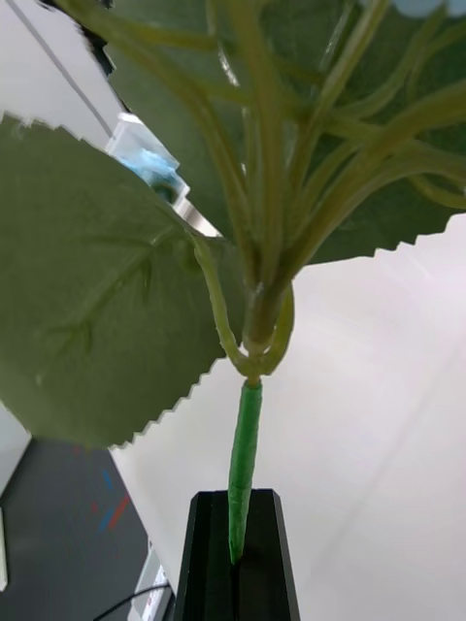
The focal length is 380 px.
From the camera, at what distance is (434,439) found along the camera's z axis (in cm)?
30.8

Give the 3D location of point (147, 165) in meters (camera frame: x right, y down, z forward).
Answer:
(-0.155, -0.280, 0.726)

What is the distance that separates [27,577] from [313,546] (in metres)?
2.539

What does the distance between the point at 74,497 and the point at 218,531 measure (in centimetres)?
237.8

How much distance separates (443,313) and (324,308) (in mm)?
123

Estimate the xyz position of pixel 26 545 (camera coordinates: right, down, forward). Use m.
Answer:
(-1.220, 1.419, 2.285)

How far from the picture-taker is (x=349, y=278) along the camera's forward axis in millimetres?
416

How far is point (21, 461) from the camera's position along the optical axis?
2.737m

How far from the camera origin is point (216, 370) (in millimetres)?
519

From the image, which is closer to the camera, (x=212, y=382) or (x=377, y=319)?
(x=377, y=319)

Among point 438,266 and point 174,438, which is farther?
point 174,438

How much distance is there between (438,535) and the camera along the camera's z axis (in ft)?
0.937

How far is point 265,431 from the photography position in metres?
0.428

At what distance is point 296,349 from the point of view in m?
0.435

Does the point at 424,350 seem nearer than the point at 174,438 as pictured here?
Yes

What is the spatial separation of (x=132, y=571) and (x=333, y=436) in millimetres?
1629

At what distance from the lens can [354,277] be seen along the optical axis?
1.349 feet
